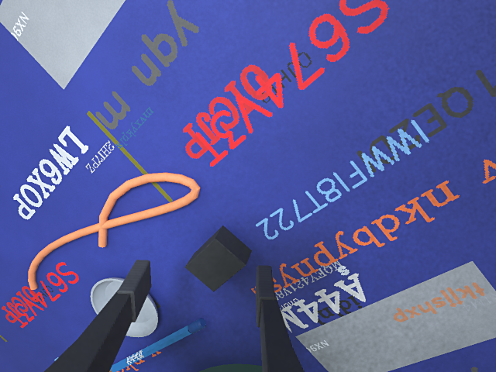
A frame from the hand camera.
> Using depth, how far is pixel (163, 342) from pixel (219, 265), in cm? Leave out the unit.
10.5
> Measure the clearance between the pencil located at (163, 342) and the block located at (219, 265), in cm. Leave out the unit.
4.3
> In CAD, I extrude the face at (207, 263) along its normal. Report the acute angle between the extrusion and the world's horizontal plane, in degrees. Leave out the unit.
90
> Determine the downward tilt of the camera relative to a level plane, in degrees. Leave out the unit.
62
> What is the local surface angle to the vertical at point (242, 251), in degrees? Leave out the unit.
0
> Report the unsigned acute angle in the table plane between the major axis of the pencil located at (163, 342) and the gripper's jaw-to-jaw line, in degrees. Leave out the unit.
45
